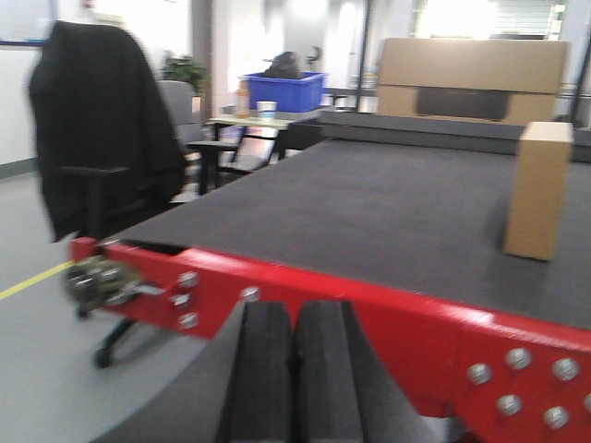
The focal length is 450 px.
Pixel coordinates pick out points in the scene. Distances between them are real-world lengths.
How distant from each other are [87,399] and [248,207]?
120.1 cm

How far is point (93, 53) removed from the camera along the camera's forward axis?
1510 millimetres

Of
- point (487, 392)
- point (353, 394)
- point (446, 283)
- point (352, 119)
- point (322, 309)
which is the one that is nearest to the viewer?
point (353, 394)

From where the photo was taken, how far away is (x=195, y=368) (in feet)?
0.29

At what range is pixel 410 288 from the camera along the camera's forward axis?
1.615ft

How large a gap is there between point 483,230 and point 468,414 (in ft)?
1.06

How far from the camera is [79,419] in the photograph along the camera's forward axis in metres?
1.46

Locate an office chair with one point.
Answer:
(102, 129)

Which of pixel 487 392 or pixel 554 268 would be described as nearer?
pixel 487 392

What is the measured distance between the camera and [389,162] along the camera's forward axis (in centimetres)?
109.7

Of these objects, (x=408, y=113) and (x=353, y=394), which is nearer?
(x=353, y=394)

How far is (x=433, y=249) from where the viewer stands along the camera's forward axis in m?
0.60

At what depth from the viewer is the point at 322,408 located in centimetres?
7.9

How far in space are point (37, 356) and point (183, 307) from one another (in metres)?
1.55

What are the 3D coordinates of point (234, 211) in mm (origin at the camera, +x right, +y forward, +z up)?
(-89, 725, -13)

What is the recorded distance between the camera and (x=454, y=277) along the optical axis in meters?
0.52

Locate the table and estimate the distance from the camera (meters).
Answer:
[388,309], 0.444 meters

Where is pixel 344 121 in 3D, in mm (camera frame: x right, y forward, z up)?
(164, 1358, 246)

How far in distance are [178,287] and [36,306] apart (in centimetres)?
187.3
